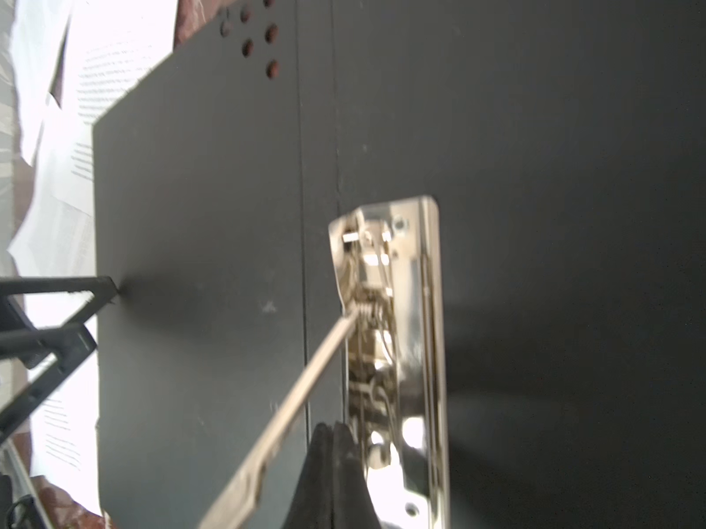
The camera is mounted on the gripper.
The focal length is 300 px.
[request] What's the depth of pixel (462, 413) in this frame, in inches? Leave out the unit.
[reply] 3.6
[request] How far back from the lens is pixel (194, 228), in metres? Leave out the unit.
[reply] 0.161
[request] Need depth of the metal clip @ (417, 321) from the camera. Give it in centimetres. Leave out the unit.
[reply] 9.5
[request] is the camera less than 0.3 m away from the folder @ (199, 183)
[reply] Yes
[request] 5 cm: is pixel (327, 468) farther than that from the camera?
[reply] Yes
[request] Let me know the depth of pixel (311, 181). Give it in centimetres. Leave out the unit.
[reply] 11.9
